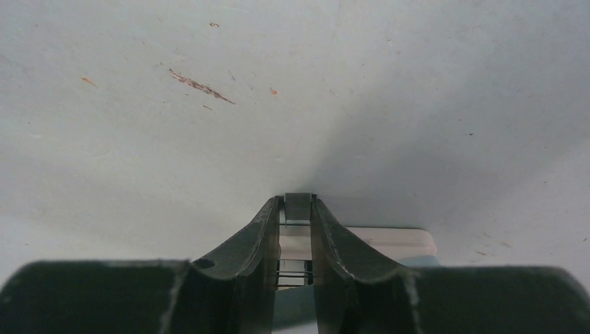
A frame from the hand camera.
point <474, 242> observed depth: 7 inches.
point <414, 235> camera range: 6 inches.
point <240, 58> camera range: 4 inches.
